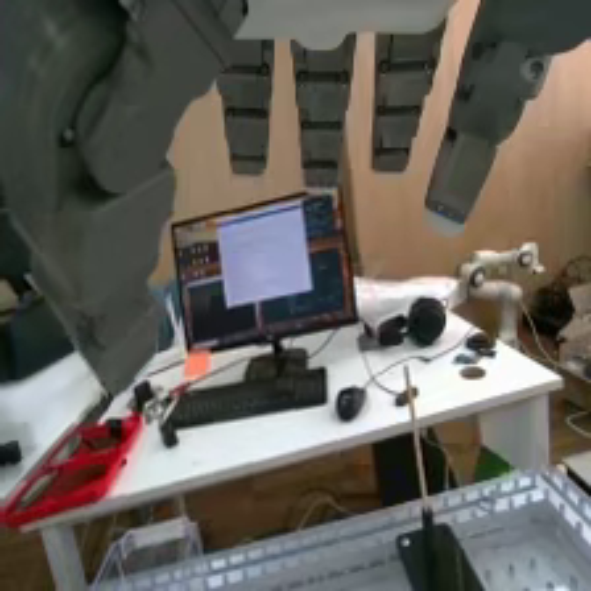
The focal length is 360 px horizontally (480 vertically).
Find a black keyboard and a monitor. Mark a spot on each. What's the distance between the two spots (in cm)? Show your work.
Black keyboard: pixel (310, 389), depth ≈ 94.2 cm
Monitor: pixel (273, 273), depth ≈ 109.5 cm
Difference across the image ≈ 25.8 cm
Depth difference = 109.5 − 94.2 = 15.3 cm
Total distance = √(difference across the image² + depth difference²) = √(25.8² + 15.3²) = 30.0 cm
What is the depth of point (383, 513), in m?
0.48
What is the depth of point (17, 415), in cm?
94.0
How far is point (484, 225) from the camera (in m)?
2.69
